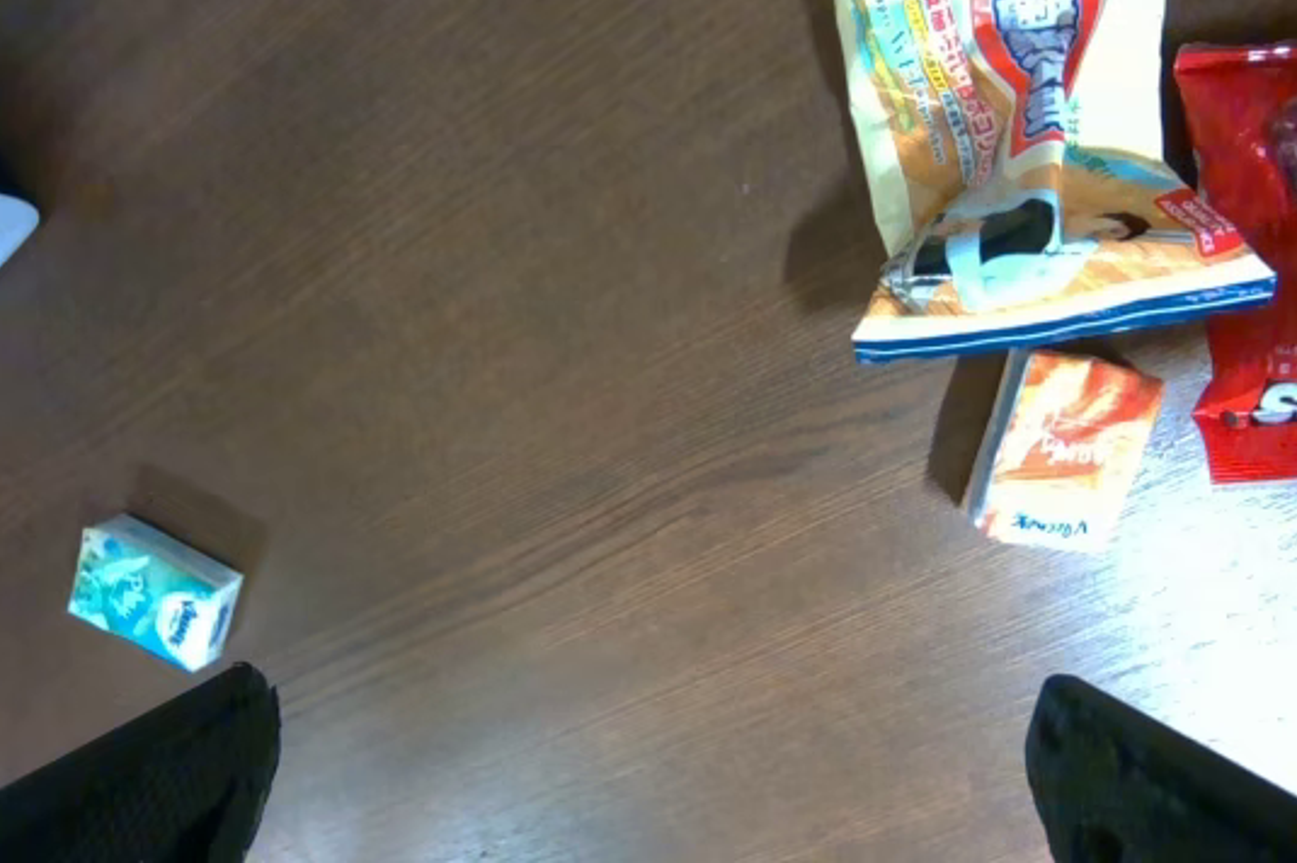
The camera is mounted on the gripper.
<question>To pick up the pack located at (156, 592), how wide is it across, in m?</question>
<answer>approx. 0.057 m</answer>
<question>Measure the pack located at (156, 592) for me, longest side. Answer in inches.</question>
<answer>approx. 3.2 in</answer>
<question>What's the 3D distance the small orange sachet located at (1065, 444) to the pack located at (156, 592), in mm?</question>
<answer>approx. 420 mm</answer>
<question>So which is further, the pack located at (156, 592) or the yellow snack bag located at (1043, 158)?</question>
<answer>the pack</answer>
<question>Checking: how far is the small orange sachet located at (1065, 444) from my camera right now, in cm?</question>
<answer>approx. 30.3 cm</answer>
